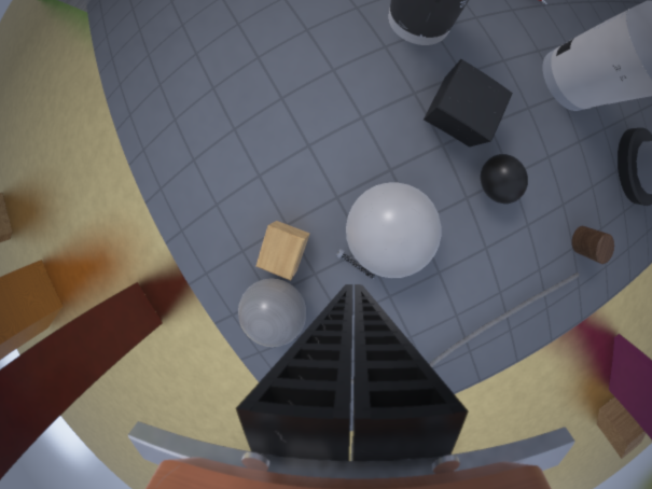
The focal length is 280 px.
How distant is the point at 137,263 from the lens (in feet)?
3.696

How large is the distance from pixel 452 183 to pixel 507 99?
8.3 centimetres

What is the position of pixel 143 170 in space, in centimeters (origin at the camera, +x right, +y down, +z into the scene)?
(-18.7, -7.7, 23.9)

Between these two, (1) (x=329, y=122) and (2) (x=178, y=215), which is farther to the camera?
(2) (x=178, y=215)

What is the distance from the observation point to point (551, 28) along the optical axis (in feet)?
0.504

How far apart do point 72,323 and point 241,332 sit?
1015 millimetres

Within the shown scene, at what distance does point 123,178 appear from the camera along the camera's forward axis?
1.038 meters

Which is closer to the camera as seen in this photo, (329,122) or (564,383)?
(329,122)

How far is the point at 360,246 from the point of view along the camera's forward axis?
0.568ft

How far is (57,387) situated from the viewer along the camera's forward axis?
545mm

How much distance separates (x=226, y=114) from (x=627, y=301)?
188.8cm

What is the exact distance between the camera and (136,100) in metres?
0.223

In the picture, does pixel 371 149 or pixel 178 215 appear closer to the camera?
pixel 371 149

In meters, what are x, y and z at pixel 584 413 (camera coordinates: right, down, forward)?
(1.735, 1.127, 1.046)

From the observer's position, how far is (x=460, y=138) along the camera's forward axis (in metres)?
0.191

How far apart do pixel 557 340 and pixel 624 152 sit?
4.167ft

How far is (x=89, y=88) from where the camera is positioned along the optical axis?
95.4 cm
